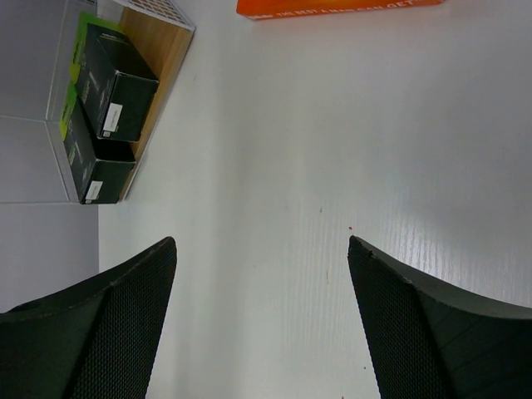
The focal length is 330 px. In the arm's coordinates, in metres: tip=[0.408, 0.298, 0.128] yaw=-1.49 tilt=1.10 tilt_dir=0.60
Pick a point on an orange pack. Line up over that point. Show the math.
Orange pack: pixel (261, 12)
Spot straight below the gripper: (376, 230)
Offset right in the image ≈ -0.090 m
Offset up in the image ≈ 0.187 m
Image right, in the arm's axes = (cos(yaw), sin(yaw)) = (cos(-1.49), sin(-1.49)) = (0.081, -0.997)
Image up, in the arm's axes = (-sin(yaw), cos(yaw)) = (0.997, 0.081)
Move = offset right × image right + offset up × image up = -0.090 × (0.081, -0.997) + 0.187 × (0.997, 0.081) = (0.179, 0.105) m
New position = tip + move = (0.408, 0.298) + (0.179, 0.105) = (0.587, 0.403) m
Distance to move = √(0.179² + 0.105²) = 0.208 m
Already lined up (within 0.02 m)? 0.208 ≥ 0.02, so no
